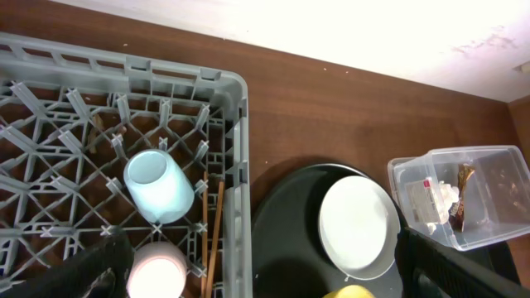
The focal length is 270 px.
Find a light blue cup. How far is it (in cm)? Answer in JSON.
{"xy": [157, 182], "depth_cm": 30.0}
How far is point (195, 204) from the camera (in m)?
0.41
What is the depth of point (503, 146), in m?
0.61
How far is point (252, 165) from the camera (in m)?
0.48
